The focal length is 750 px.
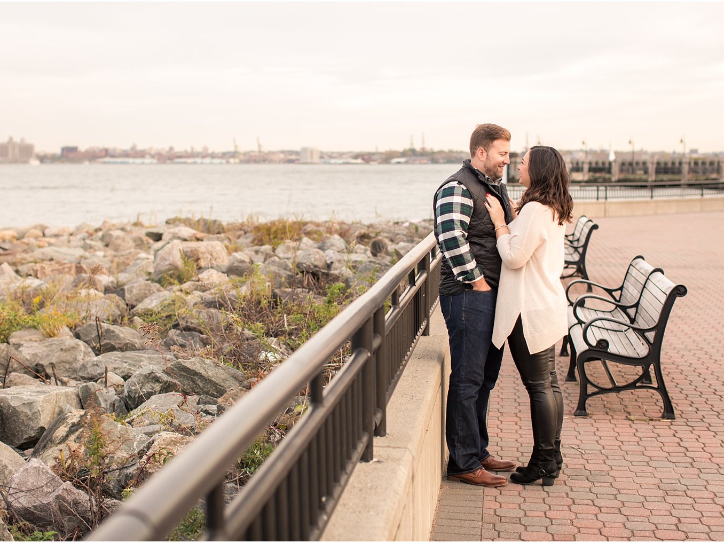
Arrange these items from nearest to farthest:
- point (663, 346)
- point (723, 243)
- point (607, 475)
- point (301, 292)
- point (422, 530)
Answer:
point (422, 530) → point (607, 475) → point (663, 346) → point (301, 292) → point (723, 243)

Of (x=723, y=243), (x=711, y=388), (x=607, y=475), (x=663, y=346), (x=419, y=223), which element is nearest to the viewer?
(x=607, y=475)

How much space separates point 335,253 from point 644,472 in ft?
30.4

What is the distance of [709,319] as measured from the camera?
1006 cm

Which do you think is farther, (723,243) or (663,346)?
(723,243)

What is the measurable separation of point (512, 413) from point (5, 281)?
11.1 m

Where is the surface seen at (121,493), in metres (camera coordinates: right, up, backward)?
(-1.46, -1.35, -4.54)

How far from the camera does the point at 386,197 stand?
6102 centimetres

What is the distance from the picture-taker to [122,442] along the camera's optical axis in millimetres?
4854

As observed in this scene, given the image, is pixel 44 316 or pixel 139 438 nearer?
pixel 139 438

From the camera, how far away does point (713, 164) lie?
2853 inches

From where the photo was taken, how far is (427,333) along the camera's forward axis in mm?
5710

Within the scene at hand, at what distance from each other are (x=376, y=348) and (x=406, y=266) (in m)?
0.86

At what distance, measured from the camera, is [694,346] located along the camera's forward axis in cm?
850

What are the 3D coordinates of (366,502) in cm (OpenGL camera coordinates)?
(2, -85, -277)

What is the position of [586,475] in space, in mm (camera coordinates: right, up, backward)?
(1457, -1324, -4912)

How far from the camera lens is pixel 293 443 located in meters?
2.14

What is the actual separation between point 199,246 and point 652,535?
11.4 meters

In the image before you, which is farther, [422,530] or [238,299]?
[238,299]

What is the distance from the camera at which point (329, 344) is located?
7.71 feet

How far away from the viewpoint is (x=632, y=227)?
2511 cm

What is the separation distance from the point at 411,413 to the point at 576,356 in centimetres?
323

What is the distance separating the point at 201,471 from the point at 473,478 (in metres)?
3.57
